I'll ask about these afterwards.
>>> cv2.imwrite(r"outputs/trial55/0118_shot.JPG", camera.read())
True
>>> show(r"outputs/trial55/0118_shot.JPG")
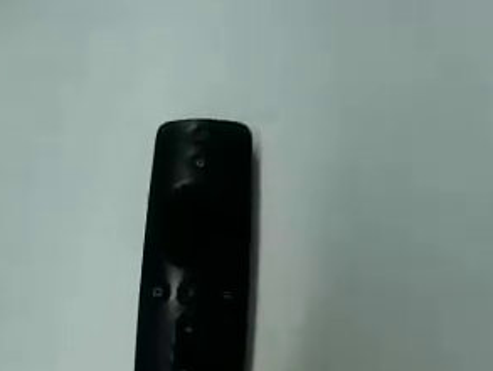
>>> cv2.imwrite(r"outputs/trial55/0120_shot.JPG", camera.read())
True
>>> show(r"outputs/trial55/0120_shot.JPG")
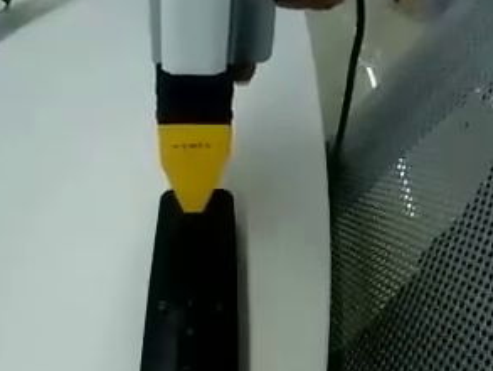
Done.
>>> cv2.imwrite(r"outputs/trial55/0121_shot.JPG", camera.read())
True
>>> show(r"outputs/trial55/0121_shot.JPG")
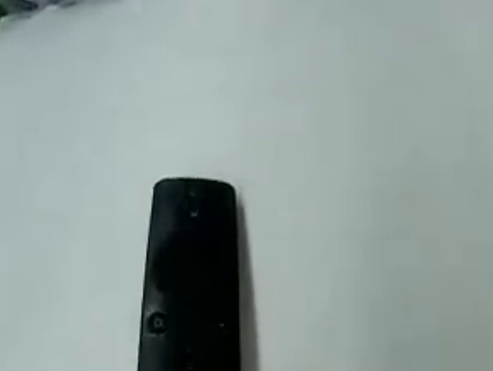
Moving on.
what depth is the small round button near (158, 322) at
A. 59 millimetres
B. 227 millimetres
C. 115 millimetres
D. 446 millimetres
C
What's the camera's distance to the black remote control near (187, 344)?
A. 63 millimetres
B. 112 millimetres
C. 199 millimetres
B
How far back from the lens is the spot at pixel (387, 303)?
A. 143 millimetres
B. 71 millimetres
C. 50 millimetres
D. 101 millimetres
A
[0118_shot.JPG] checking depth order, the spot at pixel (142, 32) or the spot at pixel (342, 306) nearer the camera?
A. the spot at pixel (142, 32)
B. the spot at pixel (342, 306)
B
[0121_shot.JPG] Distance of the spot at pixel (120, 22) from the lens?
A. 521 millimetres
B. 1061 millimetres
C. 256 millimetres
C
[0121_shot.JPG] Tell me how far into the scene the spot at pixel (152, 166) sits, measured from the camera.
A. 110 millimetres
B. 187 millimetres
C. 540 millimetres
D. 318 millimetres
B
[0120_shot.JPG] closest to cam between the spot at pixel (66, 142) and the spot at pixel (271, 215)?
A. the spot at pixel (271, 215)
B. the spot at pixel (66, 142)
A
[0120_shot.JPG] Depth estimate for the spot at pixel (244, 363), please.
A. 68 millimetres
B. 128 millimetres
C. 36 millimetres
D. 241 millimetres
B
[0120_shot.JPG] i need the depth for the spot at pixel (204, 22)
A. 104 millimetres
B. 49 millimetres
A
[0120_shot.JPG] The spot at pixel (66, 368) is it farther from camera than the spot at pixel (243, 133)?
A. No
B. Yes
A
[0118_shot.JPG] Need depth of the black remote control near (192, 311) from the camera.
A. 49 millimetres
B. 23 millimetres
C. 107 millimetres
C
